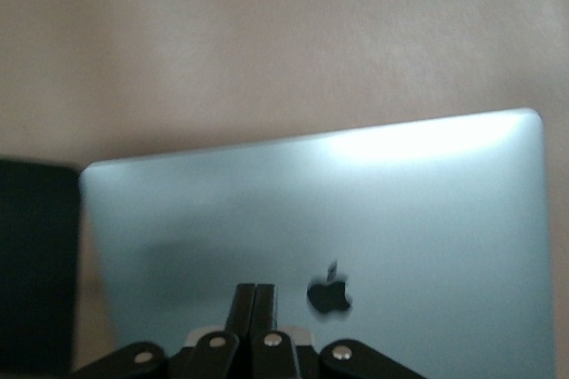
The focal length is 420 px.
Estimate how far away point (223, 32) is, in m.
0.273
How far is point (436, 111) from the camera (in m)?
0.277
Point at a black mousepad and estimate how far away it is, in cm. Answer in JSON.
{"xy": [7, 215], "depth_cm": 28.7}
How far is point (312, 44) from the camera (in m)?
0.273
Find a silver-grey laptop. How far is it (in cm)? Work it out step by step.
Pixel: (421, 216)
Opposite edges: (105, 281), (548, 255)
Size in the image = √((548 − 105)² + (281 − 255)²) = 444 px
Real size ≈ 30.4 cm
Depth = focal length × real size ÷ size in the image = 420 × 30.4 ÷ 444 = 28.8 cm
